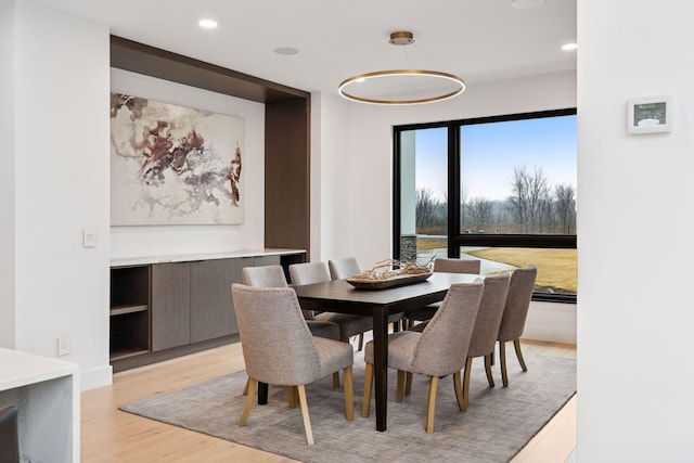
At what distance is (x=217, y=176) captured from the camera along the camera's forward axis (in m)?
6.13

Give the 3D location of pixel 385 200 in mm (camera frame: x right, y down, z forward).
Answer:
(440, -359, 6914)

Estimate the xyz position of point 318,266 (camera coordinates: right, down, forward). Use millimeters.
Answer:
(-233, 281, 4906)

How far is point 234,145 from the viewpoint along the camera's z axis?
6348mm

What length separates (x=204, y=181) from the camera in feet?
19.6

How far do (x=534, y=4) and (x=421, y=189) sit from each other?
3.04m

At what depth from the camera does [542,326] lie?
596 centimetres

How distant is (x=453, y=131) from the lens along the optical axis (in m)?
6.55

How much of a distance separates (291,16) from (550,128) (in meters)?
3.04

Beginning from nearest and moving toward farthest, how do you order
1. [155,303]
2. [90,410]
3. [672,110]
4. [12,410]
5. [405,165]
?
[12,410] → [672,110] → [90,410] → [155,303] → [405,165]

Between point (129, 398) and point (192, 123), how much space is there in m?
2.83

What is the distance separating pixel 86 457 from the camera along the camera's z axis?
3000 mm

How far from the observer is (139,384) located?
14.3 feet

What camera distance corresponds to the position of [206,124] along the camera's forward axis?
236 inches

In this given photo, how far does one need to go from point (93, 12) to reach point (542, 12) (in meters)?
3.06

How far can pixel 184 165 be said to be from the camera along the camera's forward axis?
577cm

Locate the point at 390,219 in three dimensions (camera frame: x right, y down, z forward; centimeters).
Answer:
(50, -14, 688)

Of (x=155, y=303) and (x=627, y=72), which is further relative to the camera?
(x=155, y=303)

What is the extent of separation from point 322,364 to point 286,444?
1.45 feet

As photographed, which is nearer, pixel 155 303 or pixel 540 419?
pixel 540 419

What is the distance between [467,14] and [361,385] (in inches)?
106

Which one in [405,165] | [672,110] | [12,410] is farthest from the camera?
[405,165]

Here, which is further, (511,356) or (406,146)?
(406,146)
